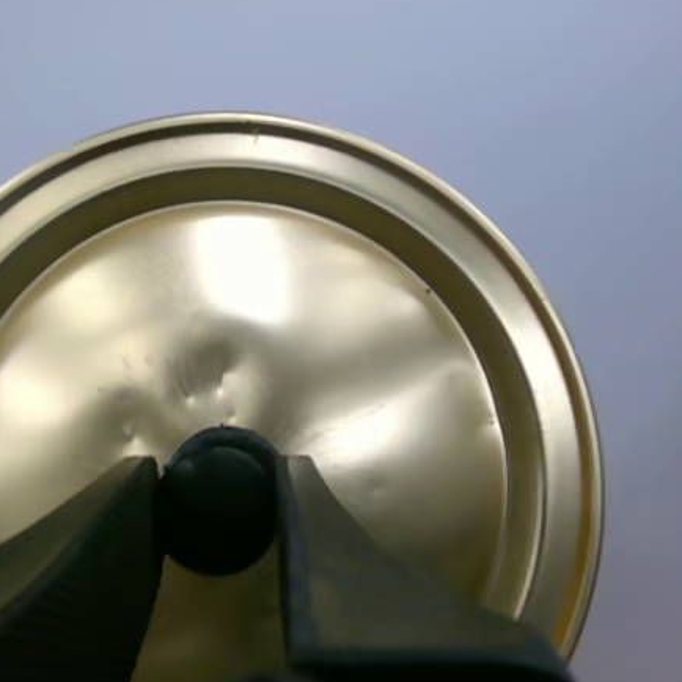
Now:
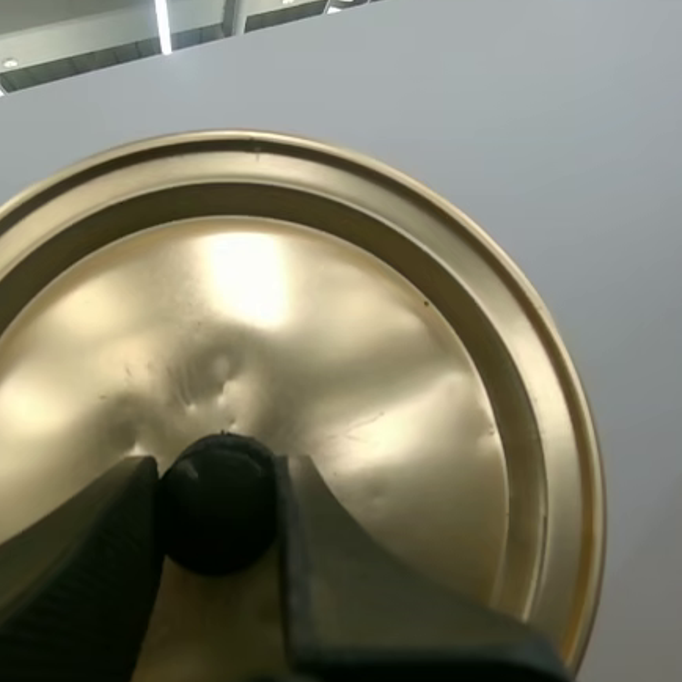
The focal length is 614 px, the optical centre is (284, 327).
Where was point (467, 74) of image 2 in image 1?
out of view
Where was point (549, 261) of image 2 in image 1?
[583, 98]
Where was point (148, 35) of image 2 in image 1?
out of view
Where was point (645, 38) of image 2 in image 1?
out of view
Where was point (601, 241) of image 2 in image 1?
[645, 74]
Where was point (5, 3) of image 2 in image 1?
out of view
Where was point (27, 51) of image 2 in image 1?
out of view
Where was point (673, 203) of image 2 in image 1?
out of view
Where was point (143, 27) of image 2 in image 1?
out of view
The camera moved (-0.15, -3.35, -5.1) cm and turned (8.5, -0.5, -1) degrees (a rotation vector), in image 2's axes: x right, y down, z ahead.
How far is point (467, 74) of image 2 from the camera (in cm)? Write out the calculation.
In image 1: out of view, so can't triangulate
Estimated depth ≈ 41.9 cm
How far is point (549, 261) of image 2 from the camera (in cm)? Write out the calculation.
In image 1: (583, 98)
Lens distortion: small
Corrected for the turn = (583, 98) rotated by (-8.5, 0.5, 1) degrees = (580, 201)
Parallax in y = 201 − 261 = -60 px
Pixels from centre = 201 − 327 = -126 px
Depth = (focal length × move down − pixels from centre × move ahead) ÷ parallax = (614 × (-3.35) − (-126) × (-5.1)) ÷ (-60) = (-2056.9 − 642.6) ÷ (-60) = -2699.5 ÷ (-60) = 45.0 cm
